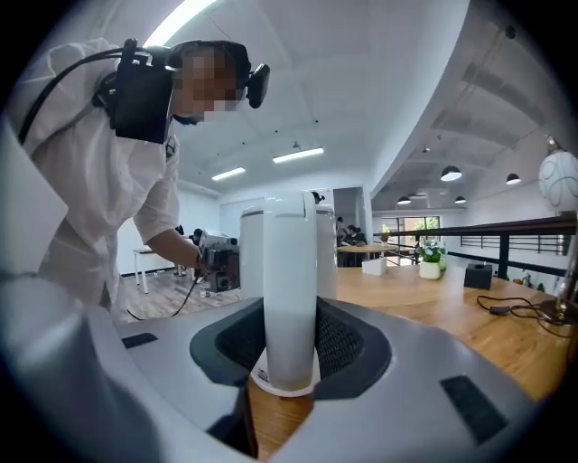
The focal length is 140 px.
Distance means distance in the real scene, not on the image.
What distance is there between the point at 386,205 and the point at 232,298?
20.132ft

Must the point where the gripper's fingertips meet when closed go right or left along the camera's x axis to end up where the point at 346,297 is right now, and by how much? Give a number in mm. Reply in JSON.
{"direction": "right", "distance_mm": 210}

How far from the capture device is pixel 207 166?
447.1 cm

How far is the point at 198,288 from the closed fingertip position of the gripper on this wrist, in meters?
3.116

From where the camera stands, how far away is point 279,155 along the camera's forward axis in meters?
4.140

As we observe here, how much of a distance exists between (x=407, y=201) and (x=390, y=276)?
5.907 m

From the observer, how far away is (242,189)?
195.54 inches

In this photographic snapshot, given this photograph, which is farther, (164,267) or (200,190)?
(200,190)

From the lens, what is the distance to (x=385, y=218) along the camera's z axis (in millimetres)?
4980

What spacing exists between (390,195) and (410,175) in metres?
1.213

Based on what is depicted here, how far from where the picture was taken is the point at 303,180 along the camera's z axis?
4.162 m

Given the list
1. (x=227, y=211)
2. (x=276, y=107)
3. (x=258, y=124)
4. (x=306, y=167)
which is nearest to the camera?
(x=276, y=107)

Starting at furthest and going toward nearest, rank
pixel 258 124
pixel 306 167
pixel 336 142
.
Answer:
pixel 306 167
pixel 336 142
pixel 258 124

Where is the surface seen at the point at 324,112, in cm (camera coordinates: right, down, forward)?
(80.5, -273.0, 251.0)

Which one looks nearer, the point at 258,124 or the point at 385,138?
the point at 385,138

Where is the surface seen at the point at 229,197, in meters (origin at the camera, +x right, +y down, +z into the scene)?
(-2.420, -1.366, 5.190)

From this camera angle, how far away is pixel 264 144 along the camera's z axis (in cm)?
364.5

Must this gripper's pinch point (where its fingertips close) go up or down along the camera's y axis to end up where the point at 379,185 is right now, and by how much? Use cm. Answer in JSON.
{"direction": "up", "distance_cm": 117.4}

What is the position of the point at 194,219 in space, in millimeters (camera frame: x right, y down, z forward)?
(-3446, -437, 4371)

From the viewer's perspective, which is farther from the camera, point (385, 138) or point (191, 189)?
point (191, 189)

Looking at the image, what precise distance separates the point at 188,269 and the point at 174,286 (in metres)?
1.125

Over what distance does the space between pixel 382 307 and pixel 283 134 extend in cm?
412.6

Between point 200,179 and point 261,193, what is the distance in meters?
2.350

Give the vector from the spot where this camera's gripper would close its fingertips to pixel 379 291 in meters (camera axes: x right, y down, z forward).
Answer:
(0.351, 0.177, 0.336)

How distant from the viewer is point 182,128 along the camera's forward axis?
250.1cm

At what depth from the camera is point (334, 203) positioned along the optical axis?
4.143 m

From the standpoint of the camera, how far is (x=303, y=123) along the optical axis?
2878 mm
